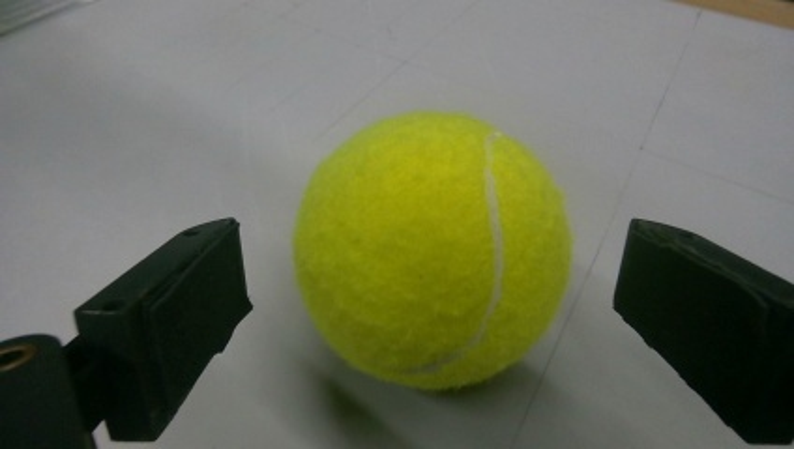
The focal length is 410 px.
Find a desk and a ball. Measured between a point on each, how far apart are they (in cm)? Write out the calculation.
Desk: pixel (186, 113), depth ≈ 18.6 cm
Ball: pixel (433, 247), depth ≈ 7.1 cm
Offset in the image plane ≈ 11.7 cm
Depth offset = 18.6 - 7.1 = 11.5 cm
Total distance = √(offset in the image plane² + depth offset²) = √(11.7² + 11.5²) = 16.4 cm
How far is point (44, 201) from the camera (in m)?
0.154
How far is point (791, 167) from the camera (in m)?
0.165
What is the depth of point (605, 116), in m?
0.184
